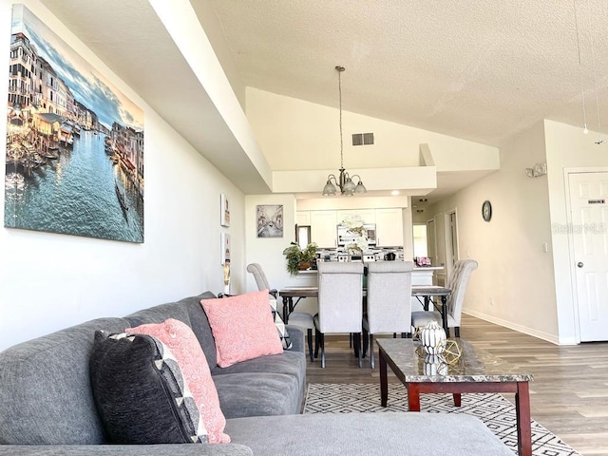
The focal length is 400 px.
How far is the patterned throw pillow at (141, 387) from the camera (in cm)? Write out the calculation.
Edges: (95, 332), (207, 441)
Physical span ~ 39.7 cm
Apparent span = sqrt((207 - 95)**2 + (441 - 332)**2) = 156 px
Depth = focal length * physical span / apparent span = 400 * 39.7 / 156 = 101.8 cm
